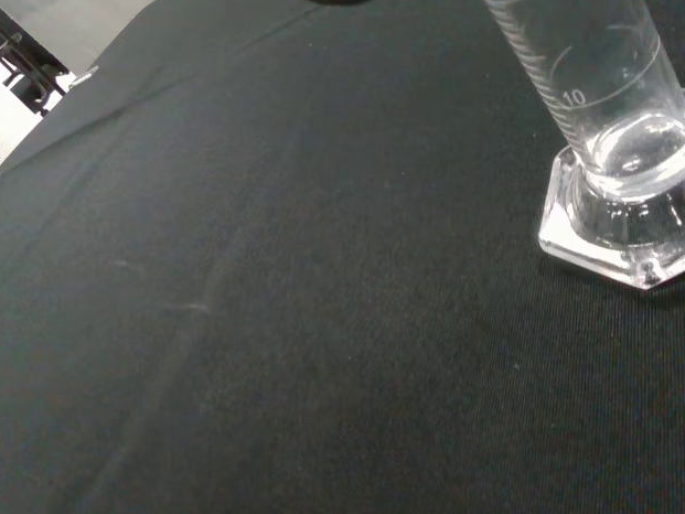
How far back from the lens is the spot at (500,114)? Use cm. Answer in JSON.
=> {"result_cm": 24.7}
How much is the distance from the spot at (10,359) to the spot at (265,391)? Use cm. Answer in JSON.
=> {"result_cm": 20.0}
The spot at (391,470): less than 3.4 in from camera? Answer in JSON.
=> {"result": false}
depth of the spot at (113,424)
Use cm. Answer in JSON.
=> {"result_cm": 25.3}
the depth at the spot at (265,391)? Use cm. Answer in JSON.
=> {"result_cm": 21.5}
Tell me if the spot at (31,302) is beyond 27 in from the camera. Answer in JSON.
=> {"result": false}
